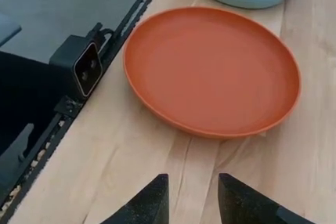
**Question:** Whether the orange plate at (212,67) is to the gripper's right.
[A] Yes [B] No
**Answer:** A

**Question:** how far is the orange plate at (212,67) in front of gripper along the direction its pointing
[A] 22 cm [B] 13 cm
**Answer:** A

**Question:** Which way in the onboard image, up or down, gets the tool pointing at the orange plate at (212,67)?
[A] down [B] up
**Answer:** B

